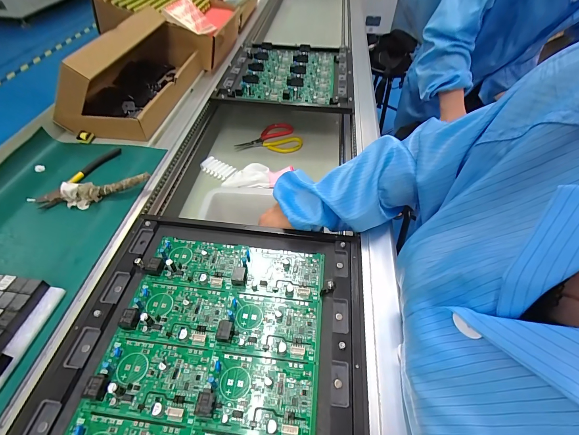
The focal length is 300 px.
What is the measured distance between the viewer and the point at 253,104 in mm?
637

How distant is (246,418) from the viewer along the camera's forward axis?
28.5cm

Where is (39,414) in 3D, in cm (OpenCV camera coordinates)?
(-23.4, 18.4, 27.7)

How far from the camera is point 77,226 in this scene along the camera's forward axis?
0.416 meters

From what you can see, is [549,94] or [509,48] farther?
[509,48]

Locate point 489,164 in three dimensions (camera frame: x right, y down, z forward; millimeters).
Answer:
(167, -44, 247)

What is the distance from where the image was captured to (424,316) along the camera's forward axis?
0.237 meters

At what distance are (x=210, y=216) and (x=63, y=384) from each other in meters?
0.304

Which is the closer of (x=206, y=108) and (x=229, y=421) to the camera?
(x=229, y=421)

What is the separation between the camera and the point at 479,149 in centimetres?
25.2

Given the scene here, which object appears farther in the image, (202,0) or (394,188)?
(202,0)

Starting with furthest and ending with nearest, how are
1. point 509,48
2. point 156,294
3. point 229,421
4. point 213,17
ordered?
point 213,17, point 509,48, point 156,294, point 229,421

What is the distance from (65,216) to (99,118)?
0.187 metres

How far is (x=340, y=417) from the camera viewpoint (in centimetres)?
27.9

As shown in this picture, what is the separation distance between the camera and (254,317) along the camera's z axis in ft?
1.146

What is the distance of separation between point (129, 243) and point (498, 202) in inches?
16.44

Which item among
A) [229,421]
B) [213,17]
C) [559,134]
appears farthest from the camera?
[213,17]

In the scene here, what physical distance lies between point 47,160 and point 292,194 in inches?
16.66

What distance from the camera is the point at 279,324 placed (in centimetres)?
34.4

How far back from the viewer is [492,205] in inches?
8.83

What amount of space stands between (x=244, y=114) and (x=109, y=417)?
0.584m

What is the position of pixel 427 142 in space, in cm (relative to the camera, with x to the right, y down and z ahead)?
(16.2, -8.8, 34.9)

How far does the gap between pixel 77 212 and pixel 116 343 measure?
21.2cm
